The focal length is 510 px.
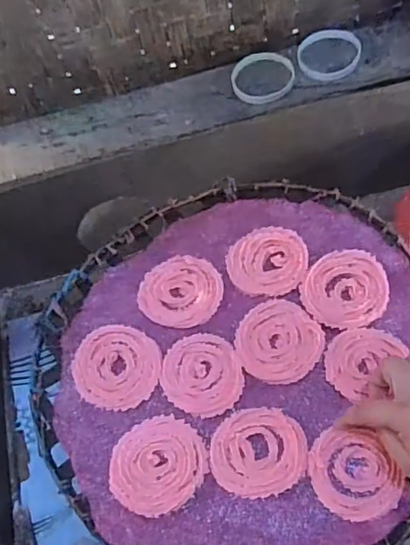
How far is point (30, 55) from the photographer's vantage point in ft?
2.52

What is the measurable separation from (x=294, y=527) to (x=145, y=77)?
67.2cm

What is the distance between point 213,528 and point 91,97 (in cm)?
66.1

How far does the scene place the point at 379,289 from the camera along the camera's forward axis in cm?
46.2

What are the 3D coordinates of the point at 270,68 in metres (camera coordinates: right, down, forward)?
(0.097, -0.279, 0.786)

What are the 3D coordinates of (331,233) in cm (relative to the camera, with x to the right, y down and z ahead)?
(12.6, -3.6, 50.8)

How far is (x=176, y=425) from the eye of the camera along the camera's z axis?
1.443ft

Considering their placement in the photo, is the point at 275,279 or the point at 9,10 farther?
the point at 9,10

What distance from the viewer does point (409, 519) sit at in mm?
349

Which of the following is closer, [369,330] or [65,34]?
[369,330]

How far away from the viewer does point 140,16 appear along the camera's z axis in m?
0.75

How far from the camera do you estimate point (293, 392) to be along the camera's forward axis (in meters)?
0.44

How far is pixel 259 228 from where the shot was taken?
52.0 centimetres

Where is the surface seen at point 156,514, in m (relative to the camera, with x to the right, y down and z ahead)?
(-0.041, 0.202, 0.402)

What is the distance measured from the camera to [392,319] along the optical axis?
447 millimetres

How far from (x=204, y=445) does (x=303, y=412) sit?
9.1 cm

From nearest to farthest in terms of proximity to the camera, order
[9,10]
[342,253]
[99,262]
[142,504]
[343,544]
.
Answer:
[343,544] → [142,504] → [342,253] → [99,262] → [9,10]

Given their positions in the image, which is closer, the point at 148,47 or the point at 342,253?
the point at 342,253

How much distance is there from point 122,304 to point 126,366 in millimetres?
66

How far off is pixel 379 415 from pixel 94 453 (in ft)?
0.83

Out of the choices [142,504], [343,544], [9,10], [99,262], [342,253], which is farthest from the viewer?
[9,10]

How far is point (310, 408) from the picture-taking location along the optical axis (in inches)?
16.79

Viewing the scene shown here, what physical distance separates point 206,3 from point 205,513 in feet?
2.10
